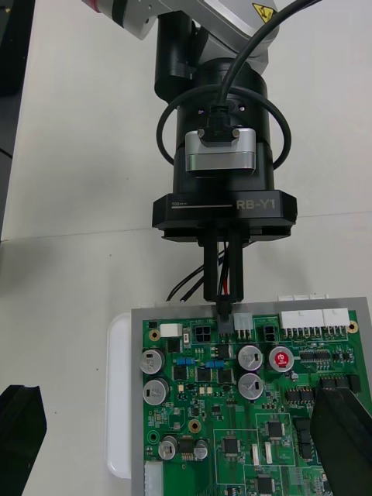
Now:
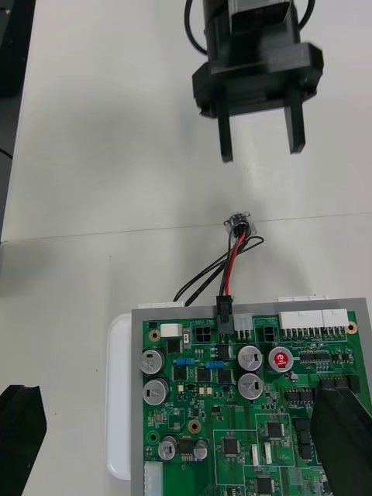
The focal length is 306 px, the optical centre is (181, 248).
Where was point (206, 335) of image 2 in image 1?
[206, 334]
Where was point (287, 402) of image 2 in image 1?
[287, 402]
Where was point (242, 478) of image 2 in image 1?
[243, 477]
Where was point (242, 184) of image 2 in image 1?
hidden
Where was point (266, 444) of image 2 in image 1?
[267, 444]
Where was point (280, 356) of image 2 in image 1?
[281, 356]
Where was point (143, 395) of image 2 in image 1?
[143, 395]
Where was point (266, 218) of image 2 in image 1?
hidden
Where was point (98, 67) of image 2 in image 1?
[98, 65]
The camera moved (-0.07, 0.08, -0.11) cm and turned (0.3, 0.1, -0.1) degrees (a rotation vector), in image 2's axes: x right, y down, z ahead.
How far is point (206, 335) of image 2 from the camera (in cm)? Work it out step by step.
Same point in image 1: (206, 334)
Lens distortion: small
With the camera's turn undone = (206, 334) rotated by (-0.3, -0.1, 0.1) degrees = (205, 336)
Parallax in x = 205 - 206 = -1 px, too small to triangulate
Estimated depth ~ 24.5 cm
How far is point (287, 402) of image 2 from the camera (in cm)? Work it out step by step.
Same point in image 1: (287, 402)
Lens distortion: small
With the camera's turn undone = (287, 402) rotated by (-0.3, -0.1, 0.1) degrees = (286, 404)
Parallax in y = 404 - 402 = 2 px, too small to triangulate
Estimated depth ~ 22.7 cm
